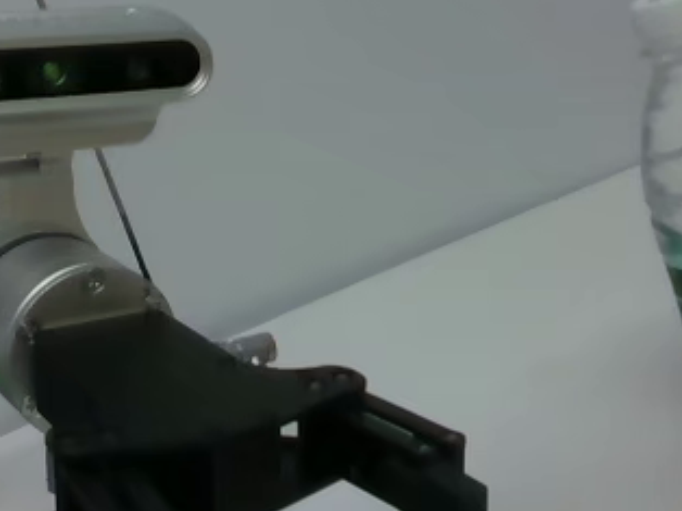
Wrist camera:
Question: Answer this for the image: the surface at (122, 425) closer to the camera than the surface at (307, 255)?
Answer: Yep

Question: Find the distance between the surface at (452, 142) and the camera.
Answer: 0.918 m

Question: what is distance of the surface at (368, 198) to the camera
Answer: 0.911 m

